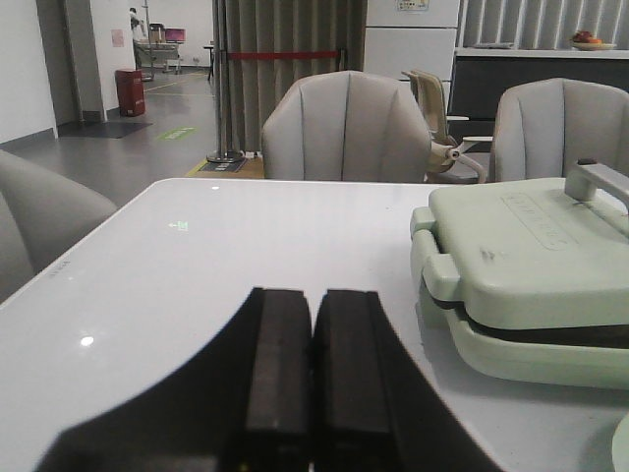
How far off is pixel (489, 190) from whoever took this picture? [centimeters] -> 53.8
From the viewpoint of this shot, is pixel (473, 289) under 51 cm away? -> Yep
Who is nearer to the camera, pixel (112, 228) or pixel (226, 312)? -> pixel (226, 312)
